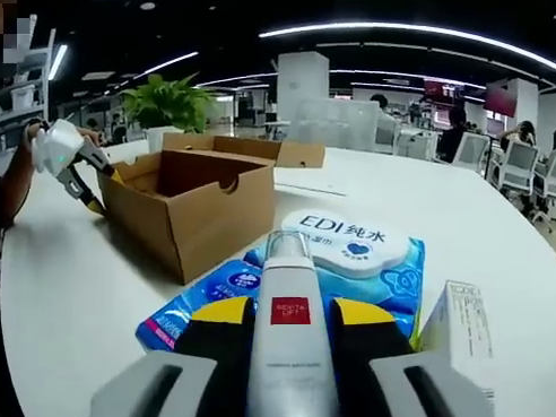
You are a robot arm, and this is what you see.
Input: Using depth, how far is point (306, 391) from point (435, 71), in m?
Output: Straight line: 5.846 meters.
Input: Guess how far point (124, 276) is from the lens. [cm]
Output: 22.6 centimeters or so.
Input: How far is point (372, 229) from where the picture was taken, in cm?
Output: About 18.8 centimeters.
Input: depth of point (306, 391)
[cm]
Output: 5.3 centimeters, roughly.
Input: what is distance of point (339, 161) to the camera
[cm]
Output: It's about 76.0 centimeters away.
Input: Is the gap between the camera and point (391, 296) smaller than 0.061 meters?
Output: No.
